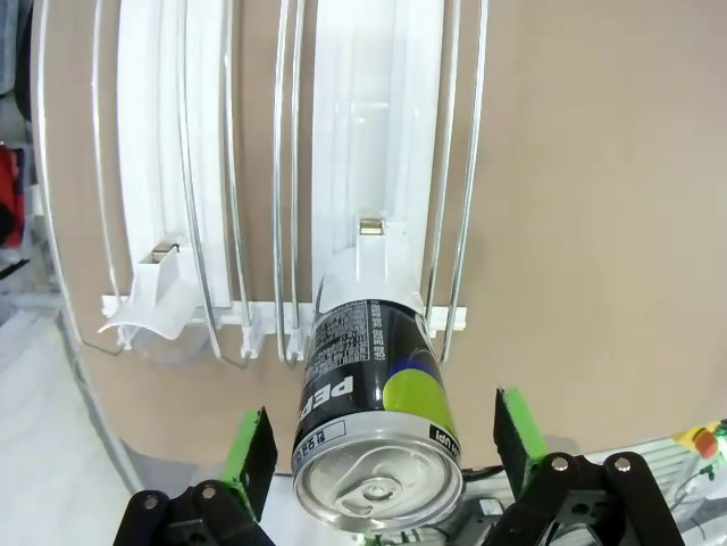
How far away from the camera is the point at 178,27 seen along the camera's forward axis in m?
0.17

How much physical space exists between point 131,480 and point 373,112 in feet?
6.88

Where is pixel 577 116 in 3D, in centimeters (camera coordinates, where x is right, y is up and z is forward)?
(12.2, 10.6, 20.7)

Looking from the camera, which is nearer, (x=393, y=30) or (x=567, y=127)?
(x=393, y=30)

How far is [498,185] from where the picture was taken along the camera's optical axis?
0.744ft

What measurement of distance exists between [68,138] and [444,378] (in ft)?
1.00

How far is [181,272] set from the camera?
22.7 centimetres

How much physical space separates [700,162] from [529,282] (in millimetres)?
163

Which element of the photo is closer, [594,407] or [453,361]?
[453,361]

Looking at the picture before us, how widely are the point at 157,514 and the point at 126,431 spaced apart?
0.29 m

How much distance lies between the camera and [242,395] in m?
0.29

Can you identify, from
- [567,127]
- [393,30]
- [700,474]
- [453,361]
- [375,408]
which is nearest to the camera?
[375,408]

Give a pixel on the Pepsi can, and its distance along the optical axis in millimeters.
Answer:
(369, 386), 128 millimeters

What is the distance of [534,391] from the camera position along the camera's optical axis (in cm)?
29.9

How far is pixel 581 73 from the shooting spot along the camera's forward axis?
19.5cm

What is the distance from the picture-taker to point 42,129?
7.54 inches

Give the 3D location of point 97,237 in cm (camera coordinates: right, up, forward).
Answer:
(-18.2, 3.8, 22.8)

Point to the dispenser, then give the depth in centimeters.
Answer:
(375, 137), 20.7 centimeters

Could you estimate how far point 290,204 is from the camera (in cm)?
22.4
